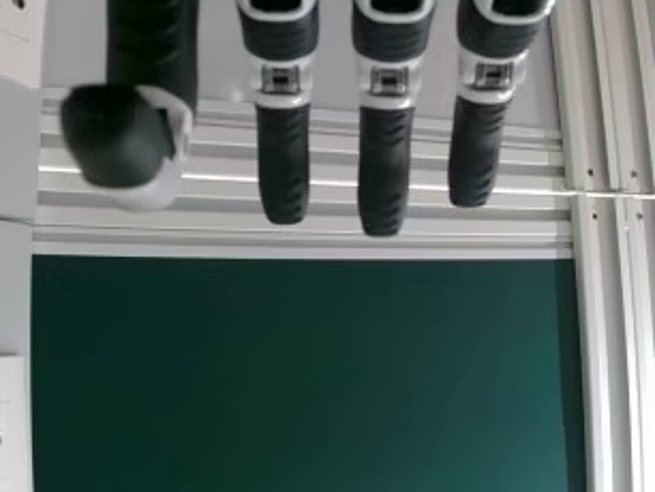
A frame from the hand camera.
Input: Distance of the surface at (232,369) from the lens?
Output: 624mm.
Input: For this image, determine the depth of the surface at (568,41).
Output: 751mm.
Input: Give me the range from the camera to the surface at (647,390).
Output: 736mm.
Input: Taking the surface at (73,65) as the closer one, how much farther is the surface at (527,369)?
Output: 126mm.
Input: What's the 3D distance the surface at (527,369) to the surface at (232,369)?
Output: 260mm.
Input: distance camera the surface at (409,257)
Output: 683mm.
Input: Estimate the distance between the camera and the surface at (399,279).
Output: 680mm.
